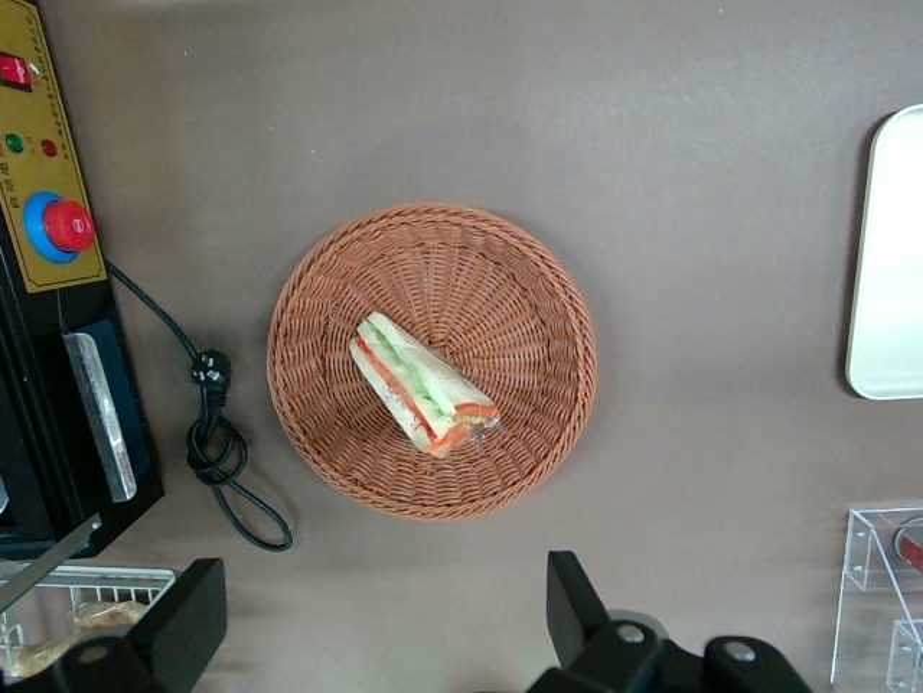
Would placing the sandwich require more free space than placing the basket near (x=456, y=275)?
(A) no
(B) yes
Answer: A
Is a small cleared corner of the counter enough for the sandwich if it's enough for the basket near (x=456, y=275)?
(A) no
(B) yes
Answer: B
